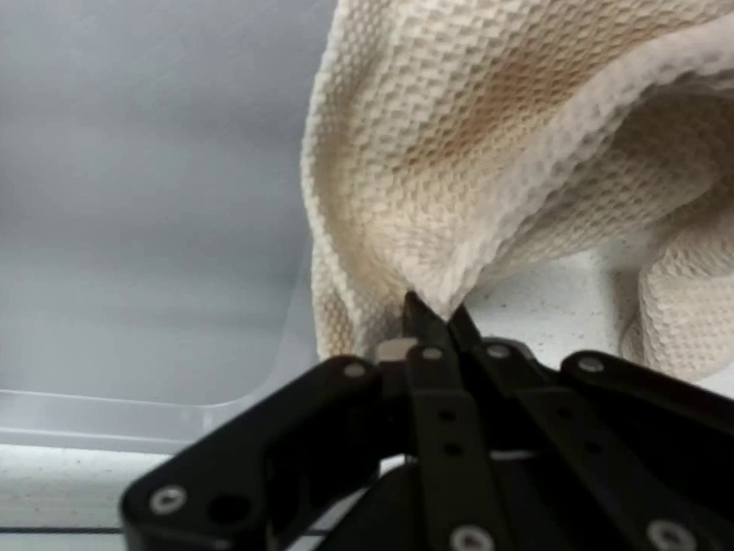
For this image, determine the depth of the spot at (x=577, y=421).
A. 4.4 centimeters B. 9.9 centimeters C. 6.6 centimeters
B
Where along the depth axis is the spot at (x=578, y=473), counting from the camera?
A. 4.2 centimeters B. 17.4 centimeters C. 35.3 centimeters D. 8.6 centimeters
D
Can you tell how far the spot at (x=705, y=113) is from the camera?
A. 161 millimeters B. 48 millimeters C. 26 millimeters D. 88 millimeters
A
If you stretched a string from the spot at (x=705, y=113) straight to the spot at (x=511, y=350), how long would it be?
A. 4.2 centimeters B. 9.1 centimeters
B
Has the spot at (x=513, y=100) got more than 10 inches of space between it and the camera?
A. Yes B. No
B
